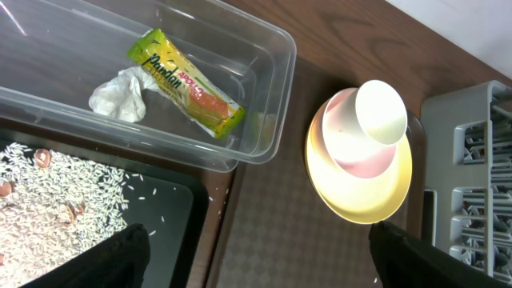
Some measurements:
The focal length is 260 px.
The real-world width of the green-and-yellow wrapper at (203, 102) is close to 4.4 centimetres.
Of the yellow plate at (365, 200) and the green-and-yellow wrapper at (203, 102), the camera is farther from the yellow plate.
Taking its longest dimension, the green-and-yellow wrapper at (203, 102) measures about 13.2 centimetres.
Given the white cup at (365, 116) and the white tissue at (116, 102), the farther one from the lens is the white cup.
